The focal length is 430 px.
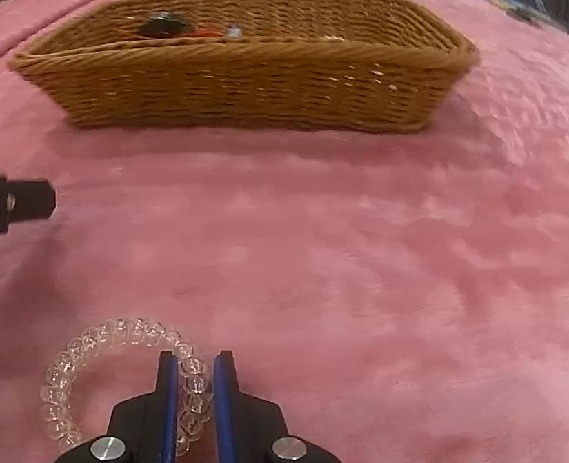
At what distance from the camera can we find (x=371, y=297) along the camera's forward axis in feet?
0.51

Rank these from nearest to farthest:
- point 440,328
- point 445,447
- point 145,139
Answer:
point 445,447
point 440,328
point 145,139

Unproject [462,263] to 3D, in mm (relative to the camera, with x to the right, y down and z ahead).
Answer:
(77, 12, 171)

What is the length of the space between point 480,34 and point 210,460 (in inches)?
24.40

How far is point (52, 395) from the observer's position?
111 mm

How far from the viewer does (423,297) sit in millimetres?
155

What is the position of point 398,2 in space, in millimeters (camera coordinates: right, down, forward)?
(109, -199, 328)

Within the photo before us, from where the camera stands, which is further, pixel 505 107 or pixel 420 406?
pixel 505 107

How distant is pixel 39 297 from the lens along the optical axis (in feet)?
0.48

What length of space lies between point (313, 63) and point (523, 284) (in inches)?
5.72

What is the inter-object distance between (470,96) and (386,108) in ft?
0.43

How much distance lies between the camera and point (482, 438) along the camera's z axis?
111mm

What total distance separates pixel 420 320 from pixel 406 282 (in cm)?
1.9

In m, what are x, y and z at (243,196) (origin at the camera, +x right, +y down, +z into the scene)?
(-0.019, -0.016, 0.198)

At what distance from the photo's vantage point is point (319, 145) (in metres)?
0.24

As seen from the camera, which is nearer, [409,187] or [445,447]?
[445,447]

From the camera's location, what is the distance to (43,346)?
129mm

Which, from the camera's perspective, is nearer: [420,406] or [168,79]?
[420,406]

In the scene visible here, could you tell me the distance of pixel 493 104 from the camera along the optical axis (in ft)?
1.03

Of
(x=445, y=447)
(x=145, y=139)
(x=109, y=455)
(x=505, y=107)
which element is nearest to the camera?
(x=109, y=455)

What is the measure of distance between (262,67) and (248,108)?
39mm

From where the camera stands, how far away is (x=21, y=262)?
0.524ft

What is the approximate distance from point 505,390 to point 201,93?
0.698ft
